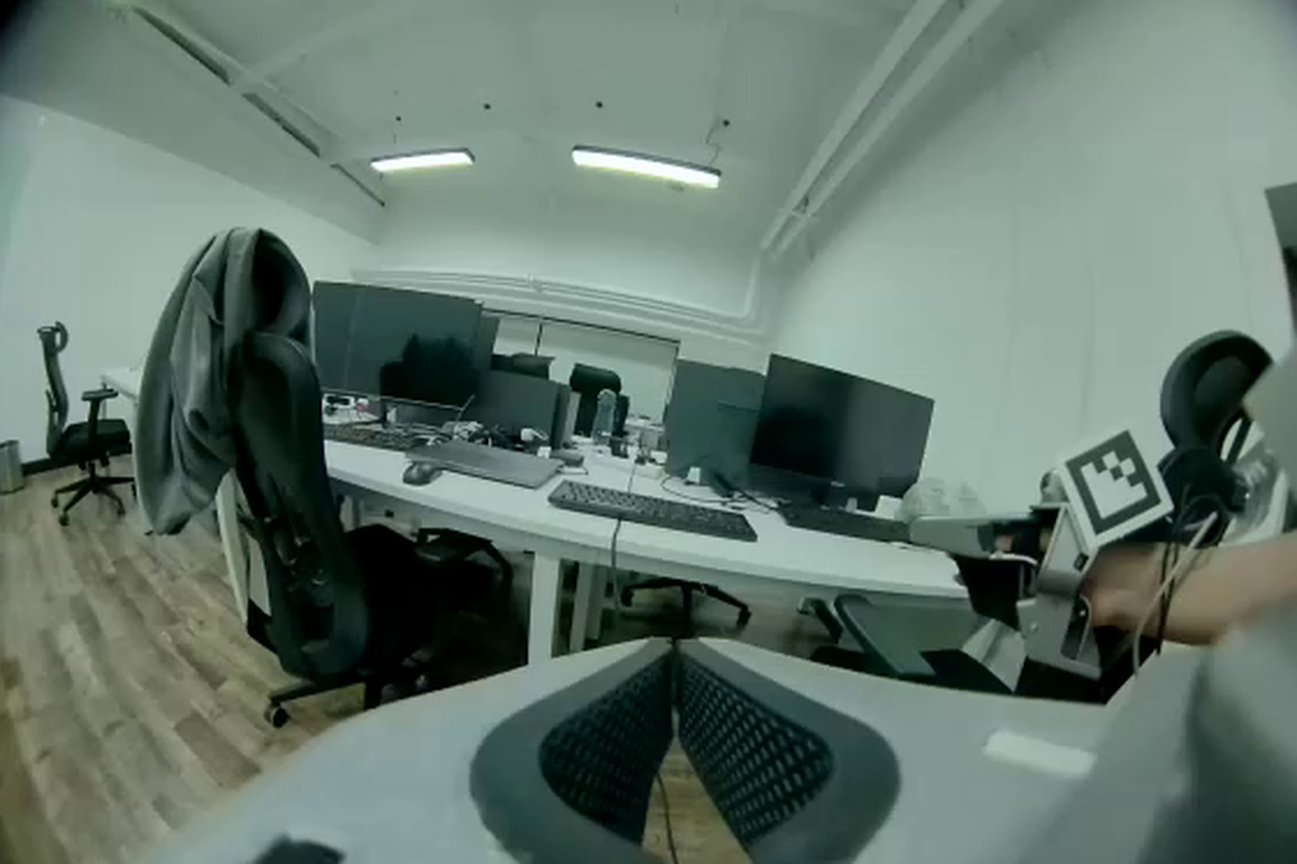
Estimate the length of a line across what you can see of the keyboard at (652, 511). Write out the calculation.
True span ≈ 43.8 cm
Edges: (552, 492), (752, 530)
Span in pixels = √((752 - 552)² + (530 - 492)²) = 204 px
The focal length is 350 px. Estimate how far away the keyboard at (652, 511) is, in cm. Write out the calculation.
Depth = focal length × true span / span in pixels = 350 × 43.8 / 204 = 75.1 cm
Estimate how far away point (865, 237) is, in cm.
209.8
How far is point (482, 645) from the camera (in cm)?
122.9
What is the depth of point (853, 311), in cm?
216.1
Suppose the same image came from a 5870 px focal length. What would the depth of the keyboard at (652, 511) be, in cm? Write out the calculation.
Depth = focal length × true span / span in pixels = 5870 × 43.8 / 204 = 1260.3 cm
